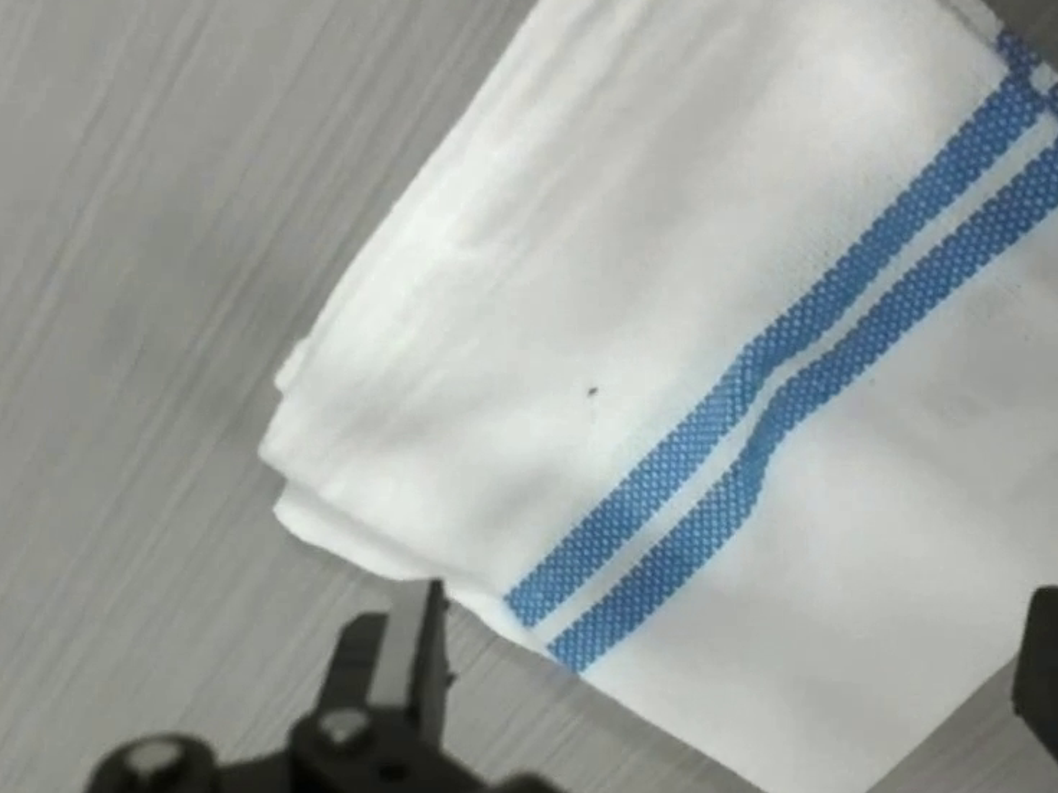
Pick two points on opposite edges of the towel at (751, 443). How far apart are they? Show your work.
Actual size ≈ 15.2 cm
Endpoints: (586, 677), (1031, 51)
Size in the image = √((1031 - 586)² + (677 - 51)²) = 768 px
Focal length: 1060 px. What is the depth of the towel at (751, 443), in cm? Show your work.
Distance from the camera = focal length · actual size / size in the image = 1060 · 15.2 / 768 = 21.0 cm
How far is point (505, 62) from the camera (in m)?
0.182
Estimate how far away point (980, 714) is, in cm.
26.5
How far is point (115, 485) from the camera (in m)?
0.236
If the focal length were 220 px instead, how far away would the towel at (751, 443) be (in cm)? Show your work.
Distance from the camera = focal length · actual size / size in the image = 220 · 15.2 / 768 = 4.4 cm
